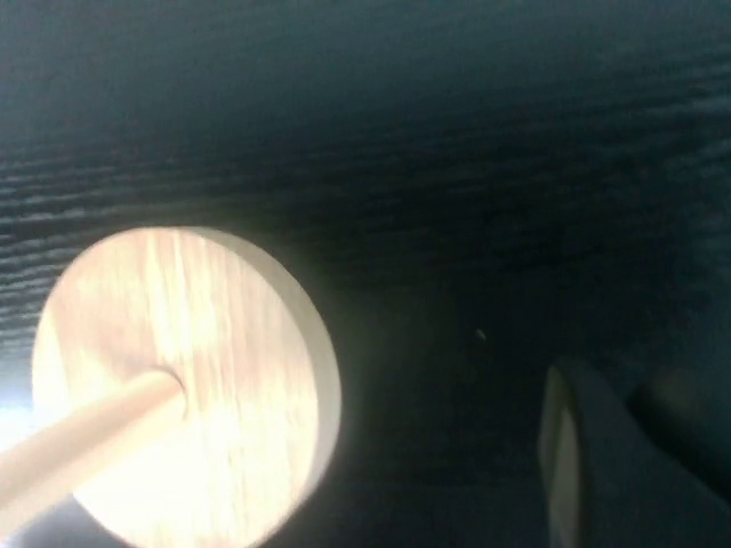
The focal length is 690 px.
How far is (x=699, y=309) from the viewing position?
19.9 centimetres

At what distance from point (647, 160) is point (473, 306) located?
6.6 centimetres

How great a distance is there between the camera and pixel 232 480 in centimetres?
23.4

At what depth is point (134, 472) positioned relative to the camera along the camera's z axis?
24.8cm

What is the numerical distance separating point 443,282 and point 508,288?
21mm

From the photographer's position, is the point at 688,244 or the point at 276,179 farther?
the point at 276,179

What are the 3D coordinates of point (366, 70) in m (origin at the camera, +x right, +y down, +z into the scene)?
(0.003, -0.070, 0.229)

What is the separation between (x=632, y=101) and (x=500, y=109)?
37 millimetres

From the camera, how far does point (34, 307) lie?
0.285m

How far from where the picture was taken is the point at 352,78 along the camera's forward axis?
231 mm

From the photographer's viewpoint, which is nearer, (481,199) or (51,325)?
(481,199)

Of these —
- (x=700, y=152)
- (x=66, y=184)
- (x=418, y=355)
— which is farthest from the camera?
(x=66, y=184)

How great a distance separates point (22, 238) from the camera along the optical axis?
28.4cm

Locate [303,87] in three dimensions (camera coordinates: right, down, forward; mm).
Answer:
(-18, -67, 237)

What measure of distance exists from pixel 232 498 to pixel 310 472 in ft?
0.100

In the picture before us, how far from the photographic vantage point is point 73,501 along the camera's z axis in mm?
287

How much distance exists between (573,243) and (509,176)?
0.093 ft

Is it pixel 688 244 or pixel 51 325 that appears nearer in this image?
pixel 688 244

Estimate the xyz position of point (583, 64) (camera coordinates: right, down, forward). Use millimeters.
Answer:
(67, -64, 204)

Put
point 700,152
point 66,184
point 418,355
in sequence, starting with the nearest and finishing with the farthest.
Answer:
point 700,152
point 418,355
point 66,184

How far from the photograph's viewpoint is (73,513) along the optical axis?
0.943 feet

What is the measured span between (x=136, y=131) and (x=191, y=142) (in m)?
0.024

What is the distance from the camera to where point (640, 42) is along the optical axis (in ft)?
0.654
